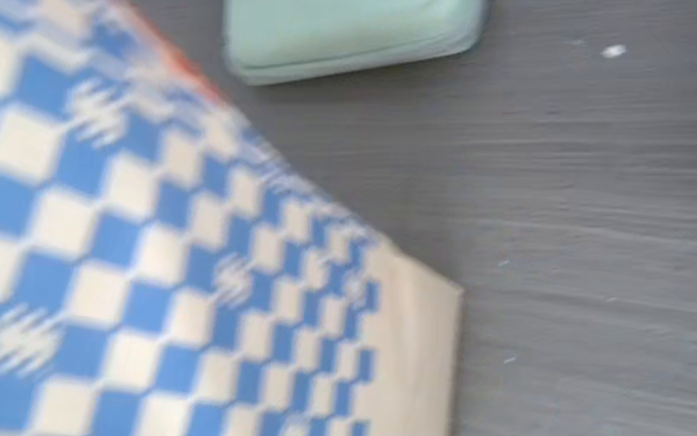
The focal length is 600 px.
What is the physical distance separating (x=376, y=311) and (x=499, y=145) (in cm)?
15.0

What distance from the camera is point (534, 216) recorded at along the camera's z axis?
310 mm

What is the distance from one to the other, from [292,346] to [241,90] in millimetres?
281

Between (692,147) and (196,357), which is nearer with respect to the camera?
(196,357)

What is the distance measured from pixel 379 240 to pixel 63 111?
12.8cm

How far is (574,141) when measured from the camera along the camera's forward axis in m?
0.313

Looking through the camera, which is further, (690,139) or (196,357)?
(690,139)

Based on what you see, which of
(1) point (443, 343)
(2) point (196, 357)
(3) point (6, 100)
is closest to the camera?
(3) point (6, 100)

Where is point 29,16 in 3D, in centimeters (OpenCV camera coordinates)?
(-6.5, -3.8, 12.4)

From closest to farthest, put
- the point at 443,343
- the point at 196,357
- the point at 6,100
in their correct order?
1. the point at 6,100
2. the point at 196,357
3. the point at 443,343

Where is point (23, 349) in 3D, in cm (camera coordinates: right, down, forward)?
(-6.6, 2.5, 12.1)

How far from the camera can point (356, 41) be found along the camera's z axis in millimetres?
354

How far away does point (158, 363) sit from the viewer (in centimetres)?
14.3

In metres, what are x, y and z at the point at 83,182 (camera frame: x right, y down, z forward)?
(-0.057, -0.007, 0.129)

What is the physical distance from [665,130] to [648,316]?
0.088 m

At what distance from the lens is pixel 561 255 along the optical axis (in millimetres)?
298

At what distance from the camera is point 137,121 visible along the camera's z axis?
14.1 cm

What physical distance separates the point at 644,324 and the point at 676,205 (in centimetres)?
5.6

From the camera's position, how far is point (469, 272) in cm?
31.6

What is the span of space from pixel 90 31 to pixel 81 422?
0.265ft

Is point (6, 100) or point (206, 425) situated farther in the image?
point (206, 425)

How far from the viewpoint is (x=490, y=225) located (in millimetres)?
319

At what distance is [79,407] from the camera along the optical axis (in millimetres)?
129
